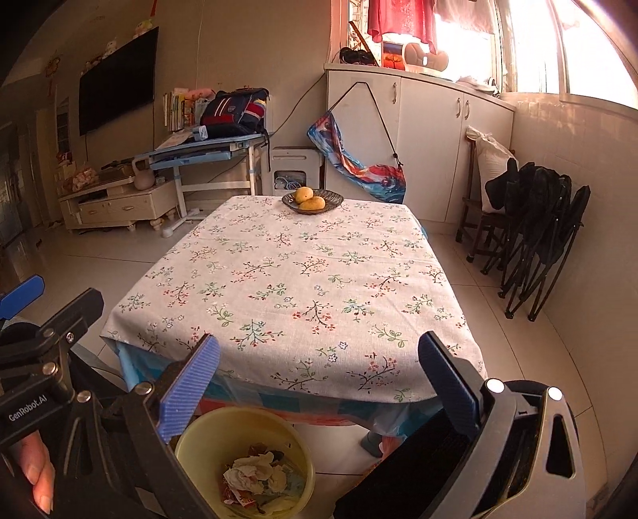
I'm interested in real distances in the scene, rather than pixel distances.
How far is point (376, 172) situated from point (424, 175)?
314 mm

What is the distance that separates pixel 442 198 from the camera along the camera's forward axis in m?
1.368

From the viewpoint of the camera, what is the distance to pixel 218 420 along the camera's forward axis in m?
0.326

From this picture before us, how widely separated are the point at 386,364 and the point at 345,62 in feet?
5.645

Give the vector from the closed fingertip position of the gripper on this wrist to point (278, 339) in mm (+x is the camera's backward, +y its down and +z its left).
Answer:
(-122, 40, 44)

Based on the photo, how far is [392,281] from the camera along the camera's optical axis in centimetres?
33.9

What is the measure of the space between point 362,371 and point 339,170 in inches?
48.82

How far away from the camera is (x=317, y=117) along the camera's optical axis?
135.8 cm

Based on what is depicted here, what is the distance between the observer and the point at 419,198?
139.2 centimetres

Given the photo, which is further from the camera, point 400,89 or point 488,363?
point 400,89

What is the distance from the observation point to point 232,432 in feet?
1.179

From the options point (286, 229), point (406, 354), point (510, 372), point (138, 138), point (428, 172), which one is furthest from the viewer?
point (138, 138)

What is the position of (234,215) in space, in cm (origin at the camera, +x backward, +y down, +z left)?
(-55.0, -12.5, 20.1)

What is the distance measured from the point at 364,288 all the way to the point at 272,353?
155mm

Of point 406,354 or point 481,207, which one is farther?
point 481,207

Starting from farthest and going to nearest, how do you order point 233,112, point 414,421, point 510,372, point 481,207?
point 481,207 → point 233,112 → point 510,372 → point 414,421

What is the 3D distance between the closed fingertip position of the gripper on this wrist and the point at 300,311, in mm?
164

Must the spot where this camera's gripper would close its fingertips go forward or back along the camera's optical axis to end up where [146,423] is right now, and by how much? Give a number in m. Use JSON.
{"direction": "back", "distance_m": 0.084}

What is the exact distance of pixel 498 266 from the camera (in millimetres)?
1156

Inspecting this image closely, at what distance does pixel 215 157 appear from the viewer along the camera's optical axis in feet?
3.638

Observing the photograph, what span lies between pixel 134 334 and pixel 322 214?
45.0 centimetres

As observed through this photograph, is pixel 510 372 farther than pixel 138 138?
No

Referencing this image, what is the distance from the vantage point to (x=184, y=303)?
0.956 feet

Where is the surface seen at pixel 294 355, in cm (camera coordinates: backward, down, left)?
(-23.6, 8.9, 2.5)

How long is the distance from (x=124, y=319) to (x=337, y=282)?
31.6 centimetres

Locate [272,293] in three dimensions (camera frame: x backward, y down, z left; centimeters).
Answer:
(-32.0, 3.4, 6.1)

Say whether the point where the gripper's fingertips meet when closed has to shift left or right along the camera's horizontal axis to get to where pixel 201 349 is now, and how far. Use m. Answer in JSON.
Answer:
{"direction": "left", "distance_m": 0.050}
